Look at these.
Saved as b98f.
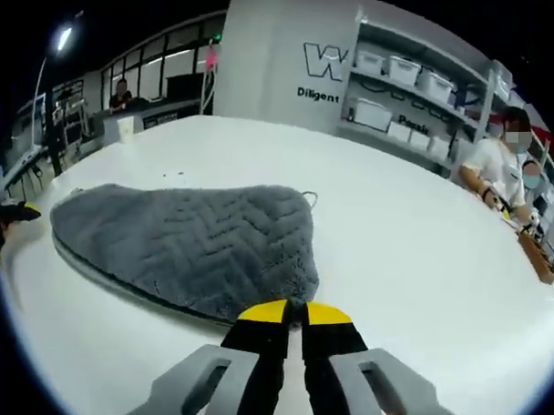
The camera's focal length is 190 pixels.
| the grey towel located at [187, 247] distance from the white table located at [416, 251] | 29 centimeters. |
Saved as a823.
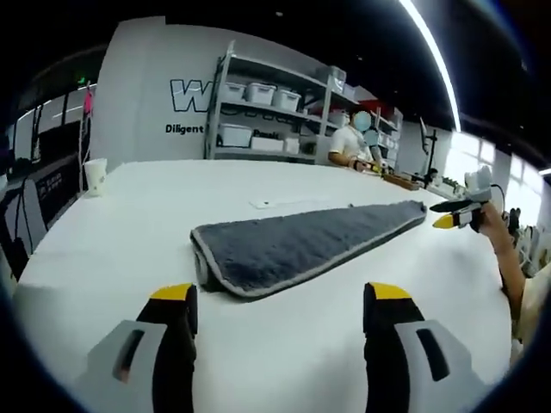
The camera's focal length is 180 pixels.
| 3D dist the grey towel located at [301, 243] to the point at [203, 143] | 246 centimeters. |
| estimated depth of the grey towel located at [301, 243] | 23 centimeters. |
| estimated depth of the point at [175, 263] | 18 centimeters. |
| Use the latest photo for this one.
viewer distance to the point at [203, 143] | 225 centimeters. |
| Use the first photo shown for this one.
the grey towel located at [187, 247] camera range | 13 centimeters. |
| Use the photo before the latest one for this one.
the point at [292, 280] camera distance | 12 centimeters. |
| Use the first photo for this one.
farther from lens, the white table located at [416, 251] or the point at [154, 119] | The point at [154, 119]. |
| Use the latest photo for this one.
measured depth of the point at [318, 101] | 285 centimeters. |
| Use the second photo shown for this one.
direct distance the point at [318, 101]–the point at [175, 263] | 342 centimeters. |
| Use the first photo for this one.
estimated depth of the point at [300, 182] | 35 centimeters. |
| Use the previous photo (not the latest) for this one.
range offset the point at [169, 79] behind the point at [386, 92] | 86 centimeters. |
